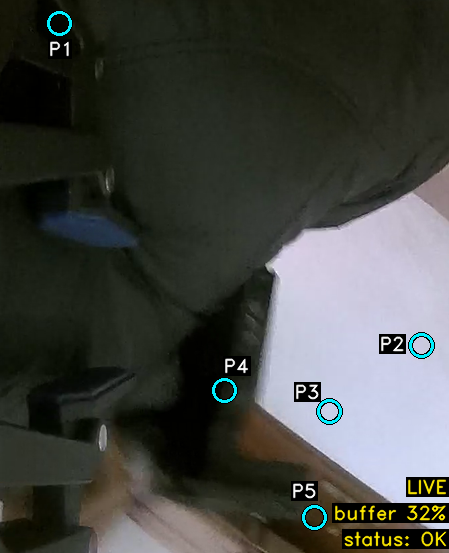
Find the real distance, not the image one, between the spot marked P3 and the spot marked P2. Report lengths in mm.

Straight line: 274 millimetres.

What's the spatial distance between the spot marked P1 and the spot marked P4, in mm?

About 216 millimetres, straight-line.

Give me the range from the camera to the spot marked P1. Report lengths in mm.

Looks like 82 millimetres.

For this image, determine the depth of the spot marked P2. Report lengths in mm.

The camera is 653 millimetres from the spot marked P2.

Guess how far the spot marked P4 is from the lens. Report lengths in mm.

Its depth is about 266 millimetres.

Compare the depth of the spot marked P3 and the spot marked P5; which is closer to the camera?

Looks like the spot marked P3.

